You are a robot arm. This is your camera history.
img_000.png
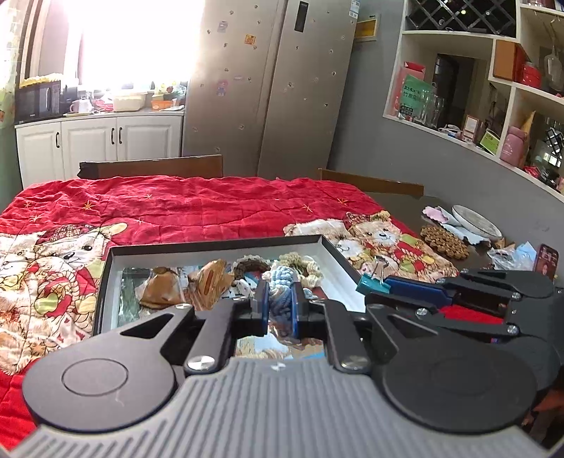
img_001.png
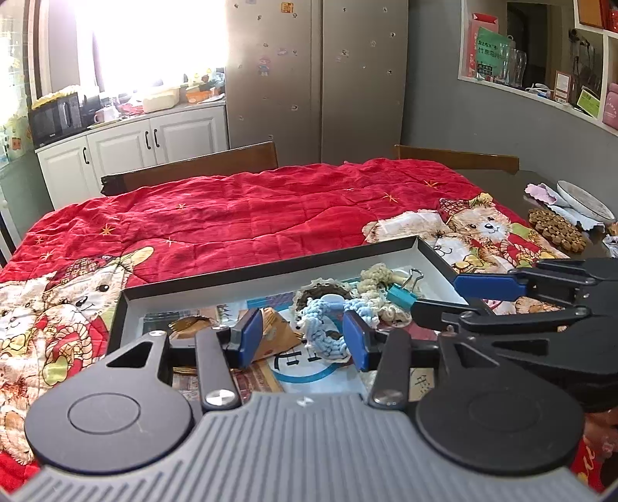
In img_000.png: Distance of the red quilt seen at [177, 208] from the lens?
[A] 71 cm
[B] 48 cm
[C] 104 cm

B

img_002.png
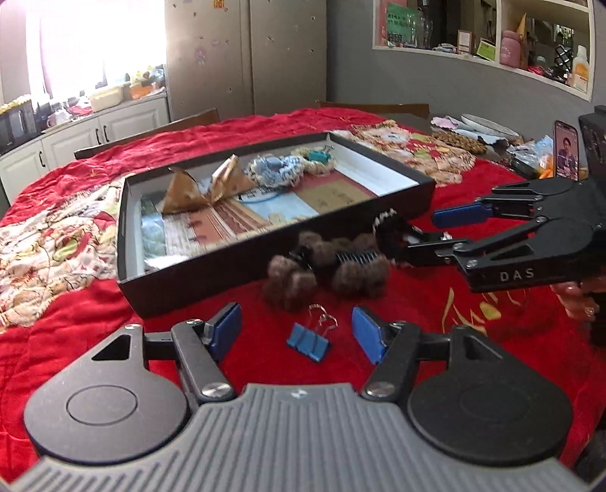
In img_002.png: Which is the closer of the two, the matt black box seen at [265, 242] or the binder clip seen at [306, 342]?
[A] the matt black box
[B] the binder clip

B

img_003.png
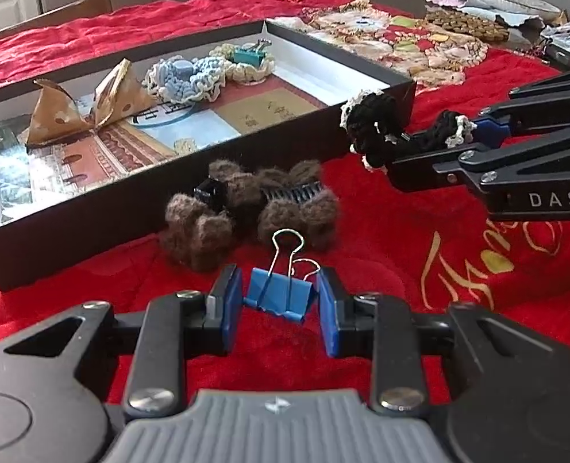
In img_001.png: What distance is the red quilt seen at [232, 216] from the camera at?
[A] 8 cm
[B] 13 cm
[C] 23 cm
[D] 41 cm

D

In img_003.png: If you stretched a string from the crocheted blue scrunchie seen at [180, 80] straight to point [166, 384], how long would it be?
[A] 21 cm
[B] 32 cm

B

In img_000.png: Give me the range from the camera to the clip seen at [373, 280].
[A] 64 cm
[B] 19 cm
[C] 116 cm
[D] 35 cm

B

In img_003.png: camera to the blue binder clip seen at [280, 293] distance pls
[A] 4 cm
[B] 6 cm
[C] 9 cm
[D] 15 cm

D

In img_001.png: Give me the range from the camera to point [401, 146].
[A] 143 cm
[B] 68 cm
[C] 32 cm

B

